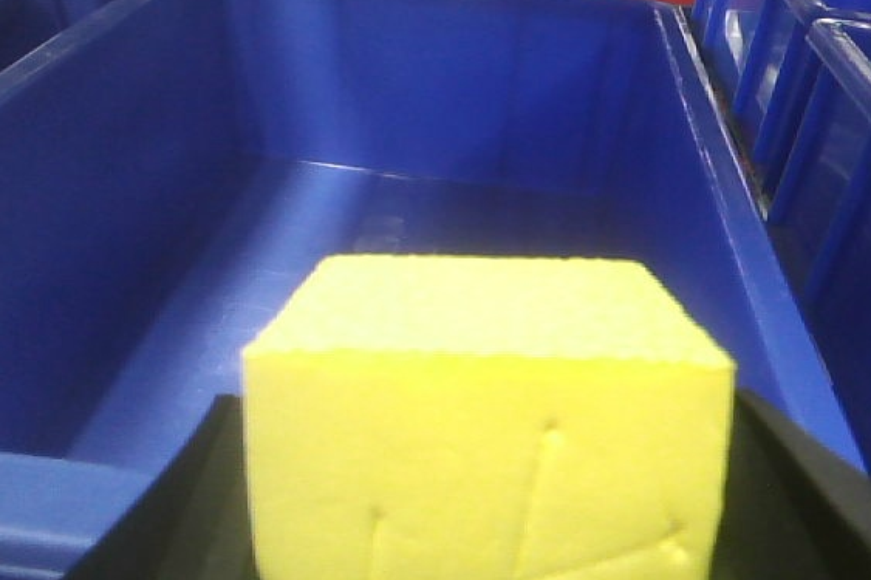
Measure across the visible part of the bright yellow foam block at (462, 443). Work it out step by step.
Real span ≈ 5.0 cm
Edges: (245, 443), (729, 443)
Span in pixels = 729 − 245 = 484 px
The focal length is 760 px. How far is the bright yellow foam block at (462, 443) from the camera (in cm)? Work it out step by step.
Distance = focal length × real span / span in pixels = 760 × 5.0 / 484 = 7.9 cm
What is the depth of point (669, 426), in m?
0.08
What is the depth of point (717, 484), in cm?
8.1
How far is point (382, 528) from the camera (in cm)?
7.8
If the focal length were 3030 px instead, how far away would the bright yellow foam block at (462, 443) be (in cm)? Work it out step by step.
Distance = focal length × real span / span in pixels = 3030 × 5.0 / 484 = 31.3 cm
